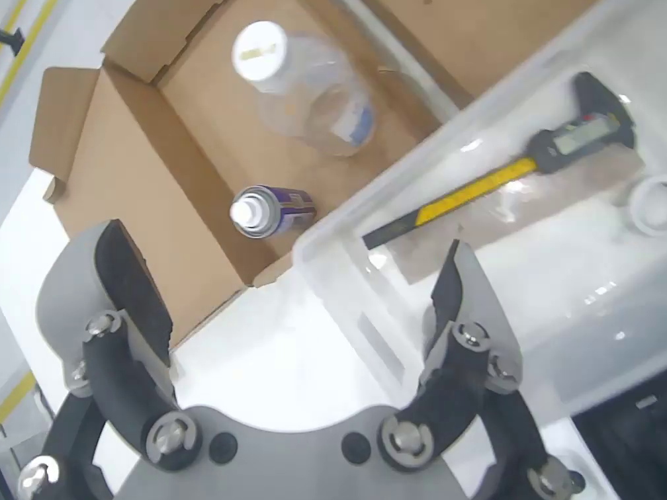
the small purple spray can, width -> Approx. 42mm.
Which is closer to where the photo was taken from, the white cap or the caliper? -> The white cap.
